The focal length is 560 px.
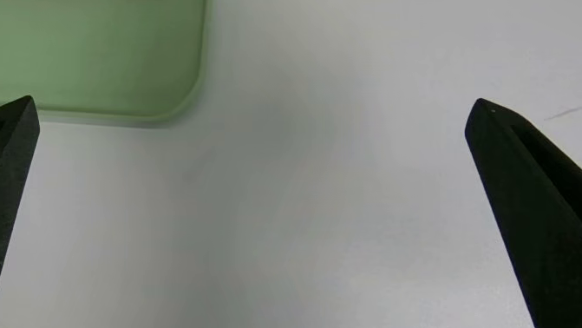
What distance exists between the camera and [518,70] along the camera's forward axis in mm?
327

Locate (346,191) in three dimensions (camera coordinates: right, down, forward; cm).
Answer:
(3.0, 1.5, 32.9)

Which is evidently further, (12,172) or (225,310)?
(225,310)

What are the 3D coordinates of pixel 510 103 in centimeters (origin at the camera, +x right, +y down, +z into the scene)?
(11.7, -3.3, 32.6)

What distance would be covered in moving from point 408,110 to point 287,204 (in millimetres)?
86

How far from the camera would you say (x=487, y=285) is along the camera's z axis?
1.050 ft

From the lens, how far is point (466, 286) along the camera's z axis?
0.321 metres

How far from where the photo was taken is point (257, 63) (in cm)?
33.9

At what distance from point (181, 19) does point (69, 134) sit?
103 mm

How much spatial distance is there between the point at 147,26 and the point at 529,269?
0.293m

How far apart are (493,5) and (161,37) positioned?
0.631ft

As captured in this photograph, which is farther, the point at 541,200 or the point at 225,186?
the point at 225,186

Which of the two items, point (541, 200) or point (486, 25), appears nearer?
point (541, 200)

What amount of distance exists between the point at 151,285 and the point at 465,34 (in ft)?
0.761

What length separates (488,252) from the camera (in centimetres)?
32.1

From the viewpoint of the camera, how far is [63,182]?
13.52 inches

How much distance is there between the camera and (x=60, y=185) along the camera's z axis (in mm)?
344

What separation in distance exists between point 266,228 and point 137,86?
0.390ft

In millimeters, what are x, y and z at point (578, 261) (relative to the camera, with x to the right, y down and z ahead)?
(41, 14, 89)

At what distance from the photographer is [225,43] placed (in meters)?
0.341

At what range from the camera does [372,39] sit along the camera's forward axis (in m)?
0.334
